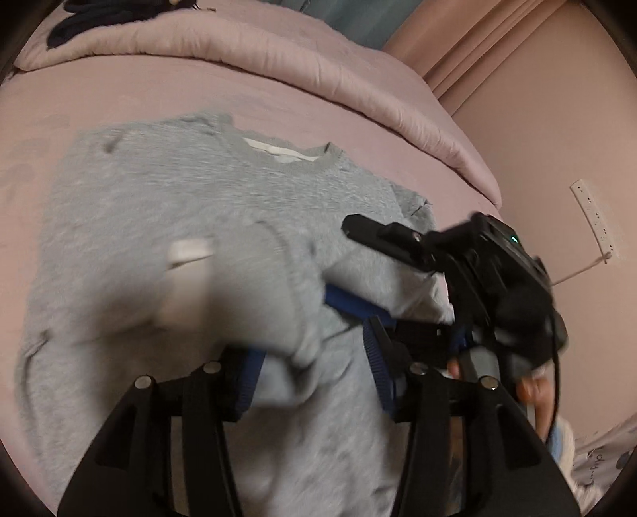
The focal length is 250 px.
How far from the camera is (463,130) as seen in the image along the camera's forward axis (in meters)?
1.191

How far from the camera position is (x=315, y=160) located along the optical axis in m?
0.269

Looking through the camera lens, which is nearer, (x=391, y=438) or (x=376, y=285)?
(x=391, y=438)

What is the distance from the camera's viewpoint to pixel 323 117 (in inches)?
13.46

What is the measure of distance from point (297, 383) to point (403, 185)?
1.082ft

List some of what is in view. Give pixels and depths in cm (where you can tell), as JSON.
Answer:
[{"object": "pink bed sheet", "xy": [80, 100]}, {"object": "rolled pink duvet", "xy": [279, 60], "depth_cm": 30.0}, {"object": "power strip", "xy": [593, 219]}, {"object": "grey sweatshirt", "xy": [207, 199], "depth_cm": 17.8}]

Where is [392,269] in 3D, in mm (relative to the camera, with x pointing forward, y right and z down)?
(242, 76, 9)

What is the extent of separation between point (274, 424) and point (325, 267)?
0.131 m

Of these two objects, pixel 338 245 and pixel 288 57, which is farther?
pixel 288 57

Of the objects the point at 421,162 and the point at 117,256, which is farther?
the point at 421,162

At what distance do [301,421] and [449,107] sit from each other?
5.674 ft

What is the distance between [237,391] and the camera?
0.072 meters

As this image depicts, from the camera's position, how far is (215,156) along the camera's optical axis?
19.9 centimetres

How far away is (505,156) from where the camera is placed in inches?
39.81

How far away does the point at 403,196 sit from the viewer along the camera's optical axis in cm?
33.3

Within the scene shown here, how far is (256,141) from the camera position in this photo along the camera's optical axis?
234 millimetres

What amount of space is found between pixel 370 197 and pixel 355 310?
0.160 meters

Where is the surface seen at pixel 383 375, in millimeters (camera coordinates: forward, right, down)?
(83, 25, 43)
